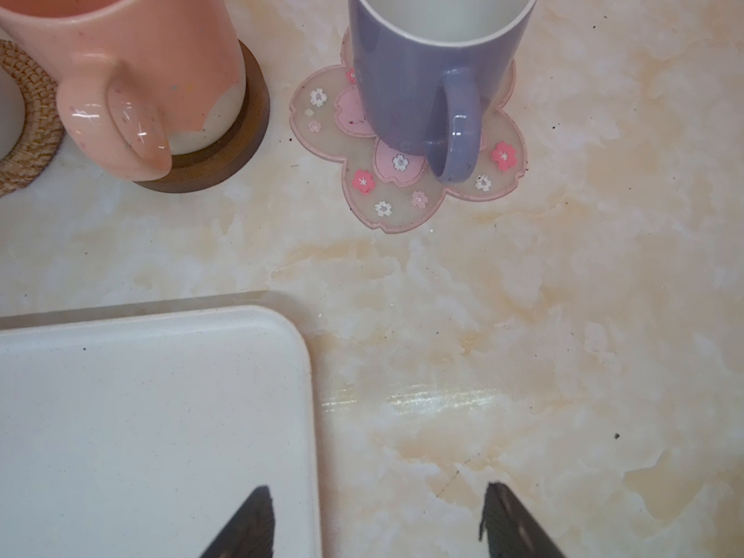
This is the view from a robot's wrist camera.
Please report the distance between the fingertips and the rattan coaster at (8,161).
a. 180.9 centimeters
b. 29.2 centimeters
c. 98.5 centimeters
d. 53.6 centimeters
b
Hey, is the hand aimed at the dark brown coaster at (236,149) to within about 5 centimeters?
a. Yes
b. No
b
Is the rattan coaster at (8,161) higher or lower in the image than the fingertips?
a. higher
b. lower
a
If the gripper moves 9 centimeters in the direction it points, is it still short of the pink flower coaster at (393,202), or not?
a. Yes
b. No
a
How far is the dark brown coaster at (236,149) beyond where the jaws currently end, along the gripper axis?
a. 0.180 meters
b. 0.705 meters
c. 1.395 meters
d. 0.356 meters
a
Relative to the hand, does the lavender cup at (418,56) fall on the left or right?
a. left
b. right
b
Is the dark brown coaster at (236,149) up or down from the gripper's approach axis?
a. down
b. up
b
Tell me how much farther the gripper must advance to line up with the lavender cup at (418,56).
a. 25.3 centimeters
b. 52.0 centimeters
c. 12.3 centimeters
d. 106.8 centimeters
c
